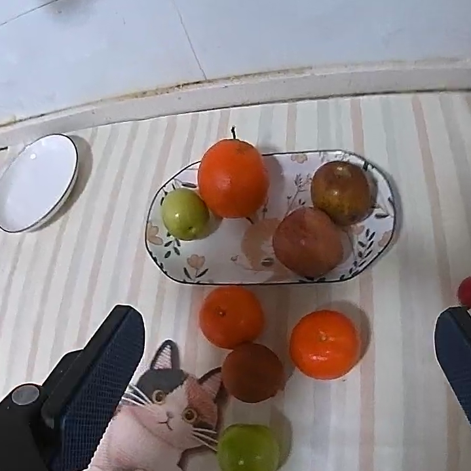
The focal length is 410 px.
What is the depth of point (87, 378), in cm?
7.8
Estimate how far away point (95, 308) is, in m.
0.44
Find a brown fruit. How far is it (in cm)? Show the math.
Position in the image: (307, 241)
Opposite edges: (283, 218), (333, 268)
Span in pixels = sqrt((333 - 283)^2 + (268 - 218)^2) = 71 px
Actual span ≈ 6.4 cm
Distance from the camera = focal length * actual span / span in pixels = 410 * 6.4 / 71 = 37.0 cm
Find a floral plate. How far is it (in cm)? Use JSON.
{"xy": [234, 253], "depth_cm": 43.7}
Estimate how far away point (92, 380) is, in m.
0.08
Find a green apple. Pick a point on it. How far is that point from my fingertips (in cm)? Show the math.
Where the fingertips would meet: pixel (291, 312), depth ≈ 12.9 cm
Green apple: pixel (183, 211), depth ≈ 41.9 cm
Ahead = object depth - fingertip depth = 41.9 - 12.9 = 29.0 cm
Right of the fingertips ≈ -11.1 cm
Down from the fingertips ≈ -2.5 cm
Distance = sqrt(ahead^2 + right^2 + down^2) = sqrt(29.0^2 + (-11.1)^2 + (-2.5)^2) = 31.2 cm
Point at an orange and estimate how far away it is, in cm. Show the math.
Position in the image: (325, 342)
Opposite edges: (289, 344), (359, 344)
Span in pixels = 359 - 289 = 70 px
Actual span ≈ 6.1 cm
Distance from the camera = focal length * actual span / span in pixels = 410 * 6.1 / 70 = 35.7 cm
